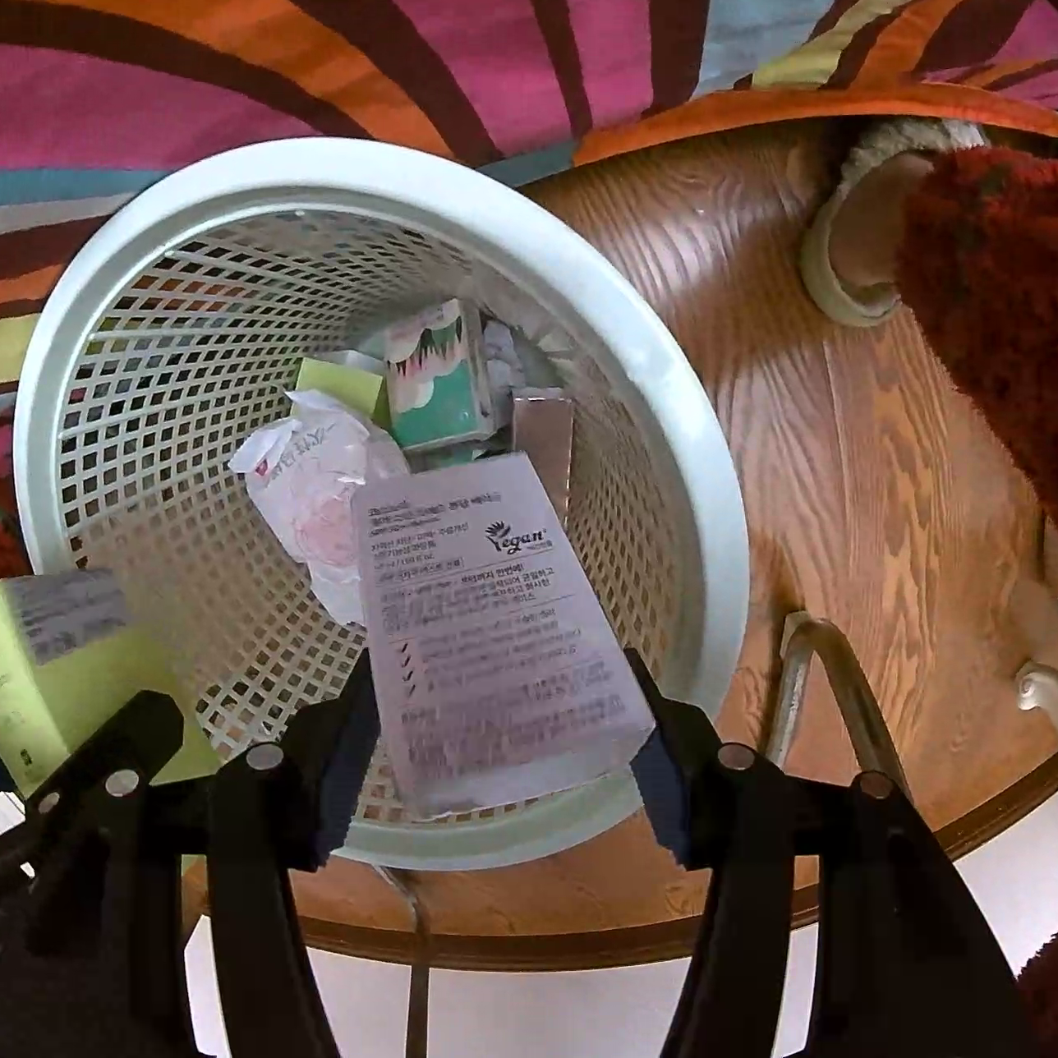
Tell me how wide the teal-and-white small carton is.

5.2 centimetres.

